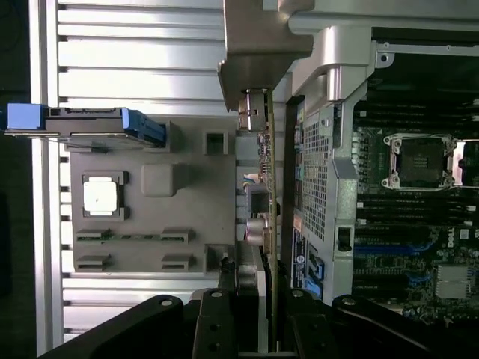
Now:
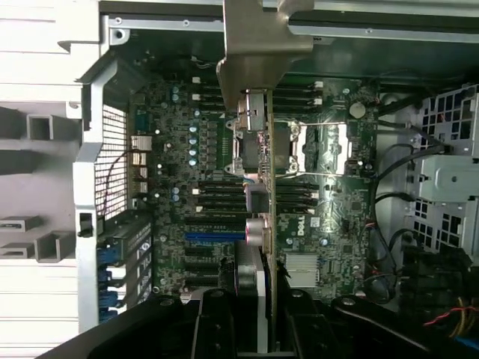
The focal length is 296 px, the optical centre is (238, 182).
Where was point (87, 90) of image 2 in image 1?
[339, 109]
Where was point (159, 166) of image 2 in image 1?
hidden
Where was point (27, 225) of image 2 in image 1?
[188, 238]
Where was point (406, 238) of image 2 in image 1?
out of view
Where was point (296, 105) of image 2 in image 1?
[447, 122]
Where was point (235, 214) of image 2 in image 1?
[388, 226]
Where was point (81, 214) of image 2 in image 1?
[339, 228]
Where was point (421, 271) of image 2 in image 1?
out of view
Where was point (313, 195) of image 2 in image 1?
[469, 208]
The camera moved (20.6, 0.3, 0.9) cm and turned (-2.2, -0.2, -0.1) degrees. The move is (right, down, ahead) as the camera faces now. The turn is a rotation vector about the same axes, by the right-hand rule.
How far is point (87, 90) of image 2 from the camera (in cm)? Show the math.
In image 1: (339, 109)
Lens distortion: small
Without the rotation = (339, 109) rotated by (2.2, 0.2, 0.1) degrees = (341, 97)
Disparity in x = 341 - 87 = 254 px
Pixels from centre = 341 - 238 = 103 px
Depth = (focal length · move right - pixels from centre · move ahead) / disparity = (296 · 20.6 - 103 · 0.9) / 254 = (6097.6 - 92.7) / 254 = 6004.9 / 254 = 23.6 cm
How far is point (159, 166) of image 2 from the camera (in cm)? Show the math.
In image 1: hidden, so can't triangulate
Estimated depth ≈ 36.1 cm
